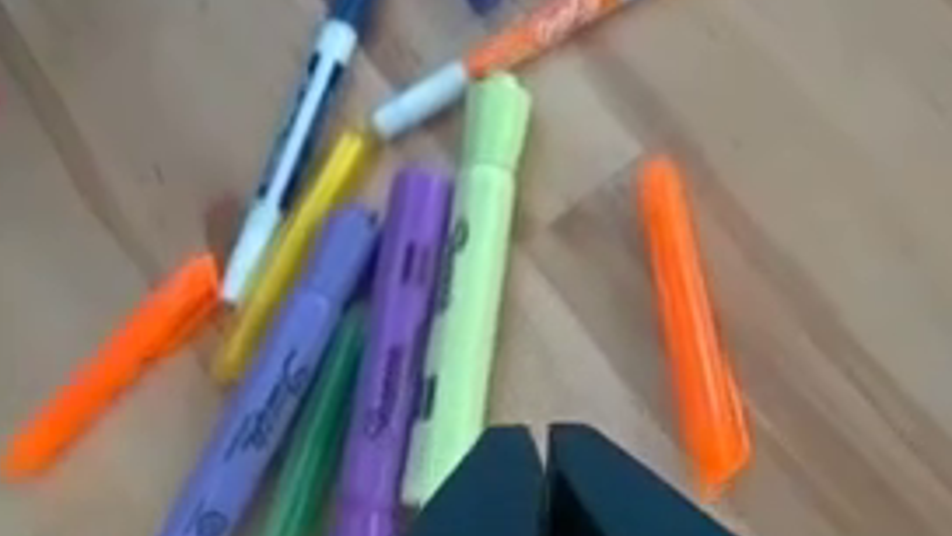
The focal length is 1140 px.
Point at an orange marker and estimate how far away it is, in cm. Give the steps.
Pixel: (712, 411)
Edge pixels: (660, 160), (725, 487)
Size in the image = √((725 − 660)² + (487 − 160)²) = 333 px
Physical size ≈ 8.7 cm
Distance from the camera = focal length × physical size / size in the image = 1140 × 8.7 / 333 = 29.8 cm
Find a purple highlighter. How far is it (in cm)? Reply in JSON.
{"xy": [267, 397], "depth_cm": 30.8}
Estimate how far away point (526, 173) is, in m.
0.323
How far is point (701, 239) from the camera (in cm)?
30.4
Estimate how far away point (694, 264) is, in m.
0.296
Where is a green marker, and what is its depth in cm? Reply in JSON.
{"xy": [316, 446], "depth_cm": 30.8}
